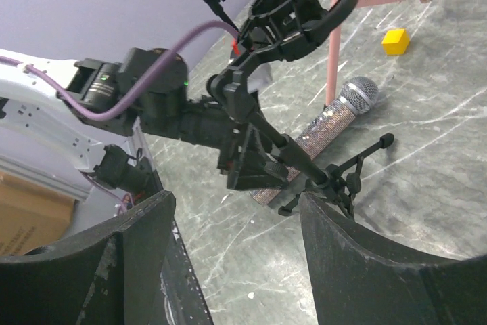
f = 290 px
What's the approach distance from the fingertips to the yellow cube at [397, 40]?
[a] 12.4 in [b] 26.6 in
[a] 12.4 in
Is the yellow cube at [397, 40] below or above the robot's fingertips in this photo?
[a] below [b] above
[b] above
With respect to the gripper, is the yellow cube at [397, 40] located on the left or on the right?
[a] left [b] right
[b] right
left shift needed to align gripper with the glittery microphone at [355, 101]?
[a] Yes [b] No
[b] No
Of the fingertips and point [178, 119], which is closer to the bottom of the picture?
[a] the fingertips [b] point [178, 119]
[a] the fingertips
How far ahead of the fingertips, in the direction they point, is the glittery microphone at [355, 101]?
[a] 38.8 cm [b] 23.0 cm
[b] 23.0 cm
